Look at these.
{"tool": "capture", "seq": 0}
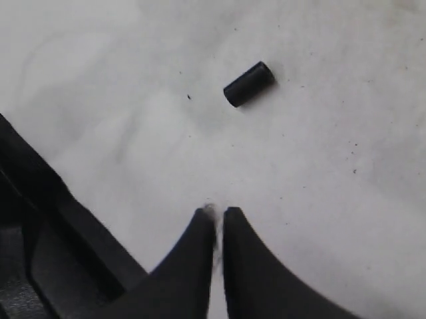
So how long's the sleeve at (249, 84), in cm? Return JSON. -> {"result_cm": 3.4}
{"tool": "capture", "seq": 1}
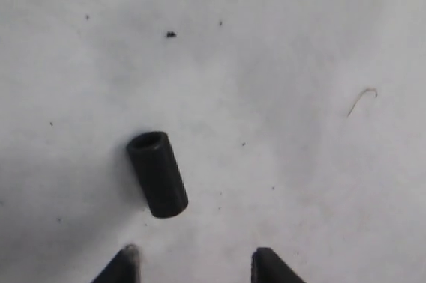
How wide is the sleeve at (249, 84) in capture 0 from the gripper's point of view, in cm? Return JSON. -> {"result_cm": 1.7}
